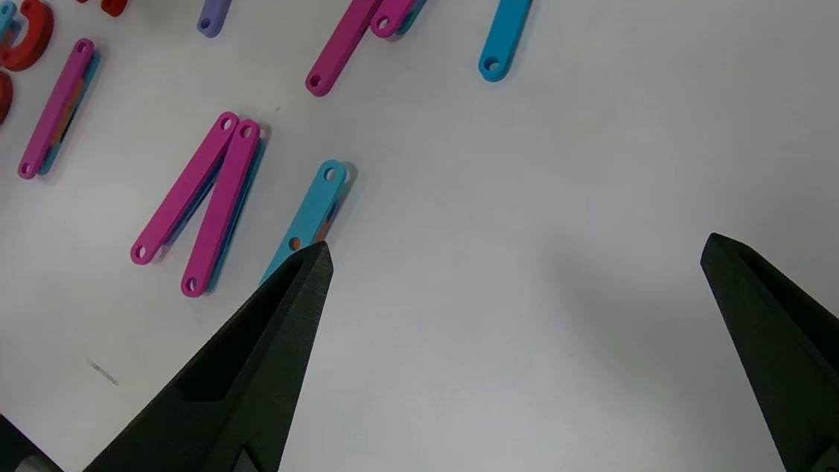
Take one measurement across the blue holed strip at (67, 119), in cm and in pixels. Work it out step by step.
Actual span ≈ 11.5 cm
Edges: (42, 174), (99, 53)
Span in the image = √((99 − 42)² + (174 − 53)²) = 134 px
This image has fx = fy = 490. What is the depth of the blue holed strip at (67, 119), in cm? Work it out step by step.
Depth = focal length × actual span ÷ span in the image = 490 × 11.5 ÷ 134 = 42.1 cm
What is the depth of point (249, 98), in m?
0.359
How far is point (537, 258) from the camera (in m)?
0.272
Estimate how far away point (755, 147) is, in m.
0.250
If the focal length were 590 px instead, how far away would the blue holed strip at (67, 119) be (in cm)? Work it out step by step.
Depth = focal length × actual span ÷ span in the image = 590 × 11.5 ÷ 134 = 50.6 cm
